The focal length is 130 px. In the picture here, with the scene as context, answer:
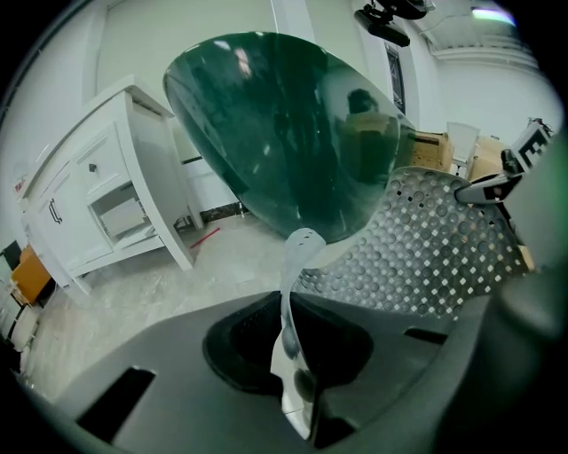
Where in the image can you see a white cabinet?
(98, 204)

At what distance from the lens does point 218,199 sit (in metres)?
0.87

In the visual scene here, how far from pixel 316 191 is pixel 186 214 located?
888mm

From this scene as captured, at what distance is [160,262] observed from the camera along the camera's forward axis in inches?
23.51

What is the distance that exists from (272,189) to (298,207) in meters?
0.11

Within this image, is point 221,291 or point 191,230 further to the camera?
point 191,230

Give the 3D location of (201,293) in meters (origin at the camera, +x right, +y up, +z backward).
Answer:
(-0.303, -0.247, -0.423)

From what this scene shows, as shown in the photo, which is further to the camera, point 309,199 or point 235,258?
point 235,258

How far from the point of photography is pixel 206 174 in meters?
0.77

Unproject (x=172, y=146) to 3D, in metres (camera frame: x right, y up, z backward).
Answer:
(-0.652, 0.480, -0.590)

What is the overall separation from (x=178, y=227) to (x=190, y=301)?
2.339 ft

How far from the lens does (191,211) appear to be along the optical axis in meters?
0.79

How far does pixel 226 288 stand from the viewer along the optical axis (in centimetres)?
43.8

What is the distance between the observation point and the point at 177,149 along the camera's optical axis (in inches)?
28.86

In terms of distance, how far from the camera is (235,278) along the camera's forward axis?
474 mm

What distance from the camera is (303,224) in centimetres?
48.4

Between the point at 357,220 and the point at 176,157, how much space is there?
103.6 cm

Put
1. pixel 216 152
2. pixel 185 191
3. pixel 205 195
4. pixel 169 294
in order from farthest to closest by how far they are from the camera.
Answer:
1. pixel 205 195
2. pixel 185 191
3. pixel 169 294
4. pixel 216 152
